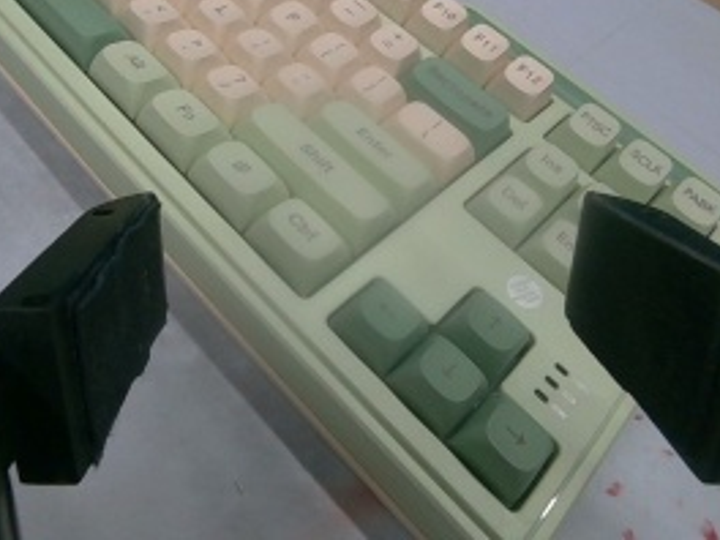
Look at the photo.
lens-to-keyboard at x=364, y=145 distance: 16.8cm.
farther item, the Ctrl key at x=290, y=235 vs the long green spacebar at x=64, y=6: The long green spacebar.
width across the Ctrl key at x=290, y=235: 2.2cm.
